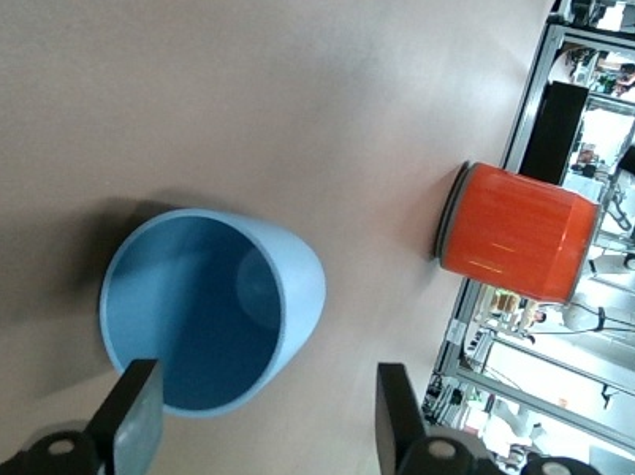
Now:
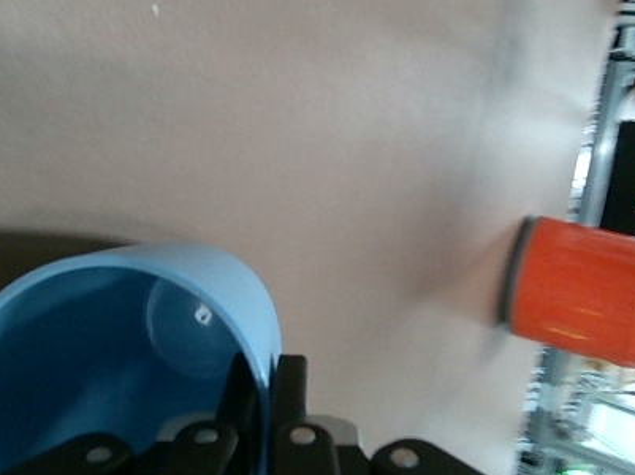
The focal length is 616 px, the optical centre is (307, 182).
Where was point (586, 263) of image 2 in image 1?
[515, 207]
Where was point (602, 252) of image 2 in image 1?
[528, 197]
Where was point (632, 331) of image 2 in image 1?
[547, 268]
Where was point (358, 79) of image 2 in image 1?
[361, 19]
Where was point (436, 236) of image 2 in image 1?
[397, 170]
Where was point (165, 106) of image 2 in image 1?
[224, 26]
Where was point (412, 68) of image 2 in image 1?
[400, 13]
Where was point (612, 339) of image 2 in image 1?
[530, 275]
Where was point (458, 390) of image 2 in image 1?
[394, 313]
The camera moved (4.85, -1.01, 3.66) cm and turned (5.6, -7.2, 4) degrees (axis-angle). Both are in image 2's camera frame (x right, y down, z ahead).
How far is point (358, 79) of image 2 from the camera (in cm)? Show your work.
In image 1: (361, 19)
Lens distortion: small
Corrected for the turn = (361, 19) rotated by (-5.6, 7.2, -4) degrees = (429, 74)
Shift in x = 429 - 358 = 71 px
Pixels from centre = 429 - 307 = 122 px
Depth = (focal length * move right - pixels from centre * move ahead) / shift = (616 * 4.85 - 122 * 3.66) / 71 = (2987.6 - 446.52) / 71 = 2541.08 / 71 = 35.8 cm
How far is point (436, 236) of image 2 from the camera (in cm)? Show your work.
In image 1: (397, 170)
Lens distortion: small
Corrected for the turn = (397, 170) rotated by (-5.6, 7.2, -4) degrees = (479, 222)
Shift in x = 479 - 436 = 43 px
Pixels from centre = 479 - 307 = 172 px
Depth = (focal length * move right - pixels from centre * move ahead) / shift = (616 * 4.85 - 172 * 3.66) / 43 = (2987.6 - 629.52) / 43 = 2358.08 / 43 = 54.8 cm
